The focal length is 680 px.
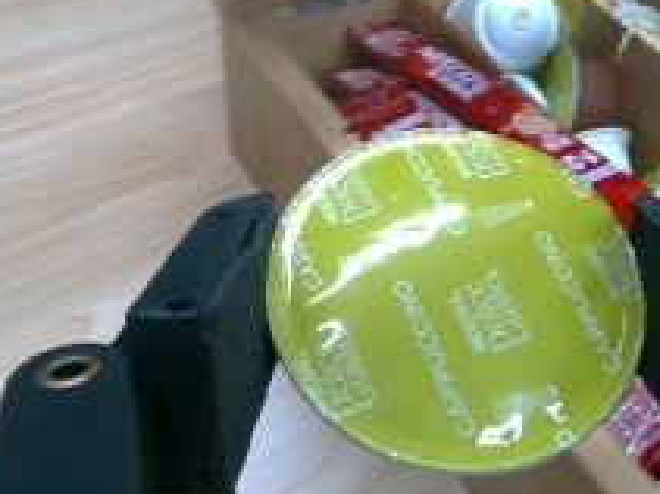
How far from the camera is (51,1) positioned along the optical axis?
1.246ft

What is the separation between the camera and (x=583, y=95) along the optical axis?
25.9 centimetres

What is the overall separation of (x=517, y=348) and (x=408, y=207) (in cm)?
2.2

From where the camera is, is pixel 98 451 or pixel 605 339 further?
pixel 605 339

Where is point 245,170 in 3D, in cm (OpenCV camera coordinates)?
(-3.8, -3.5, 31.2)

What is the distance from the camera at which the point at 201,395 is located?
71mm

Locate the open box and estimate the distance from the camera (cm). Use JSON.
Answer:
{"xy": [261, 104], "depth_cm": 25.9}

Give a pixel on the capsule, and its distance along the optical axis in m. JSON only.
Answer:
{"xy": [458, 301], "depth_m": 0.080}

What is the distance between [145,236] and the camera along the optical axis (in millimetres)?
288

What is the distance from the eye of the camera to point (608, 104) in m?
0.263

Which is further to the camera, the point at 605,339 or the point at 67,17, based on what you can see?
the point at 67,17

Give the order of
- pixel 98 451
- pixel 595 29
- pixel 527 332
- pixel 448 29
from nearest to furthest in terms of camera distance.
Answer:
1. pixel 98 451
2. pixel 527 332
3. pixel 448 29
4. pixel 595 29

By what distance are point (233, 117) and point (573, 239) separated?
0.759 feet

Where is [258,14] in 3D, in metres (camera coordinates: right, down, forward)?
(-0.028, -0.090, 0.261)

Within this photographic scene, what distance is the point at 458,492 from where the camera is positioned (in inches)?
9.08

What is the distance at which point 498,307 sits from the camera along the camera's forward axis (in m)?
0.080

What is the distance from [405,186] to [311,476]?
0.552 feet

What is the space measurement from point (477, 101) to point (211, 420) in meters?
0.191

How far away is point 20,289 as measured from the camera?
270 mm
